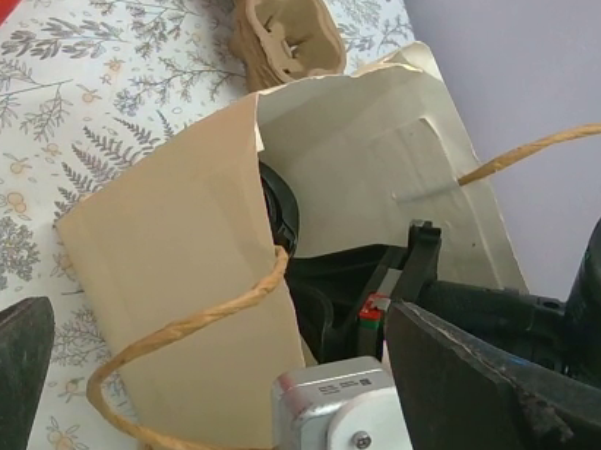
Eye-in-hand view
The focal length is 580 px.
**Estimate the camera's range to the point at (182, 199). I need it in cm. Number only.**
29.0

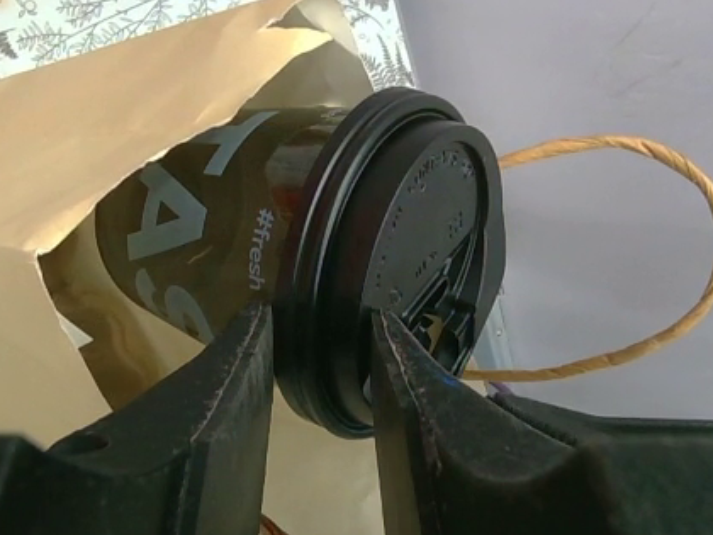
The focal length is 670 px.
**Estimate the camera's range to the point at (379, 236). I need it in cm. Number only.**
13.8

